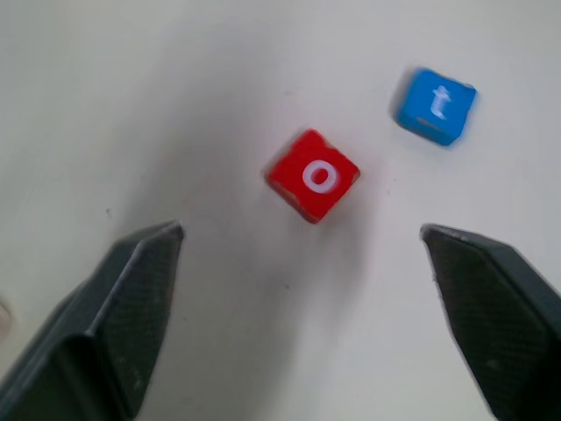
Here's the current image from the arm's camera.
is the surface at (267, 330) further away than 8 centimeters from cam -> Yes.
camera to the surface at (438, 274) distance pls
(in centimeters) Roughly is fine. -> 9 centimeters.
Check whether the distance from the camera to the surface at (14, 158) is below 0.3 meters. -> Yes.
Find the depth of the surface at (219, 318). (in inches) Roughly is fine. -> 5 inches.
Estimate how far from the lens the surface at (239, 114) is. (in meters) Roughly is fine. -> 0.16 meters.
